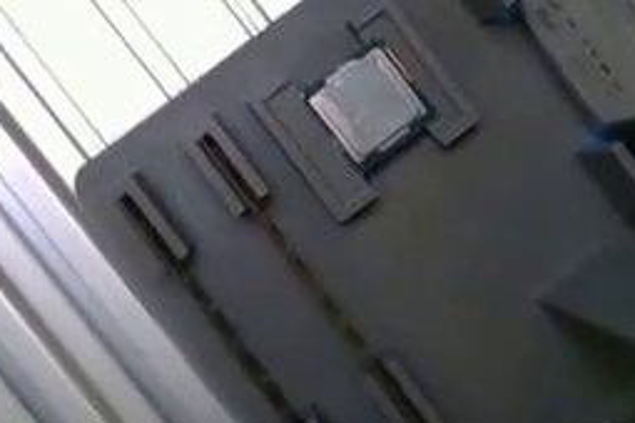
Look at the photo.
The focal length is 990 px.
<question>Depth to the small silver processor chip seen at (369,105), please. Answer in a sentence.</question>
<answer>The small silver processor chip seen at (369,105) is at a depth of 35.6 cm.</answer>
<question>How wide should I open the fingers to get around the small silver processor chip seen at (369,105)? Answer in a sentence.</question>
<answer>The span of the small silver processor chip seen at (369,105) from edge to edge is 3.4 cm.</answer>
